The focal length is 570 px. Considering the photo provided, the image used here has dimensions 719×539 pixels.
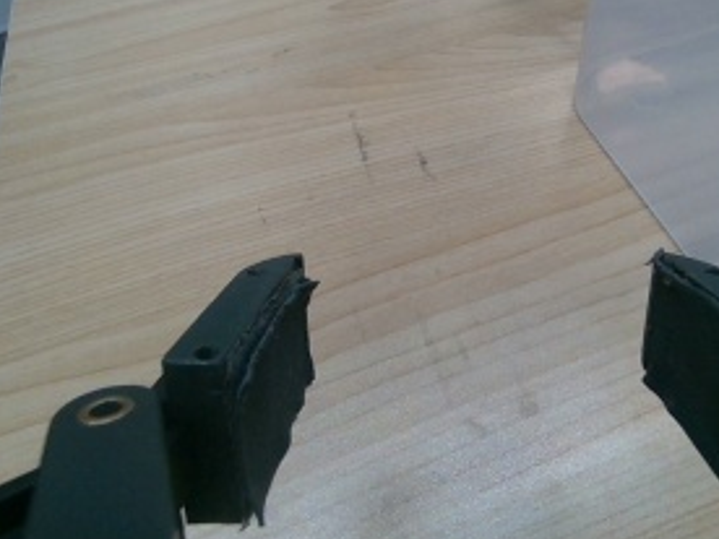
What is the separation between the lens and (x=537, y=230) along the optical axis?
0.19m

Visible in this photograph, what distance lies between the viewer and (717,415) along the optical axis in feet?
0.26

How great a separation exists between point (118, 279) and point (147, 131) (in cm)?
7.6

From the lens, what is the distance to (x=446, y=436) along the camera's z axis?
0.16 meters

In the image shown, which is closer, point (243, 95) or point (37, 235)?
point (37, 235)

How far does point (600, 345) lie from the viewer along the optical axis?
165 millimetres

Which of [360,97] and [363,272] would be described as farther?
[360,97]

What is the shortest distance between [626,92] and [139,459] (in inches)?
7.25

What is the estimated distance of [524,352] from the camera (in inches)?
6.61

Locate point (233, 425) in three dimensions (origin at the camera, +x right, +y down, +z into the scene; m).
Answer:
(-0.015, 0.019, 0.072)

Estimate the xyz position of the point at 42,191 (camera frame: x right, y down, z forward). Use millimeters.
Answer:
(-126, -31, 240)

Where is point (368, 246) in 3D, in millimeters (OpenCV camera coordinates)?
(4, -8, 199)

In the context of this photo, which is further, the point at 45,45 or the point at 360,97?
the point at 45,45

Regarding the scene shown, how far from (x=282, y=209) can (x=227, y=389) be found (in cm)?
14.9

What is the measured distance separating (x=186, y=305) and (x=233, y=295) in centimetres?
11.7

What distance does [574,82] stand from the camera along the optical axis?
229 millimetres

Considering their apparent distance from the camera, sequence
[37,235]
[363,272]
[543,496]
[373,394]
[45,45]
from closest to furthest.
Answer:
1. [543,496]
2. [373,394]
3. [363,272]
4. [37,235]
5. [45,45]

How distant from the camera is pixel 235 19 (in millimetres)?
289

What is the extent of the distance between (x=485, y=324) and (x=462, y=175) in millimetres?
63

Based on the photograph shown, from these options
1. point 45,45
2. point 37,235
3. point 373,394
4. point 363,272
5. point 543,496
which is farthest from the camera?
point 45,45

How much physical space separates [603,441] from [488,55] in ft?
0.57

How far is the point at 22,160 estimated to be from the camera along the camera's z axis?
252 millimetres

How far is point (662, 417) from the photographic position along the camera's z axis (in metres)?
0.15
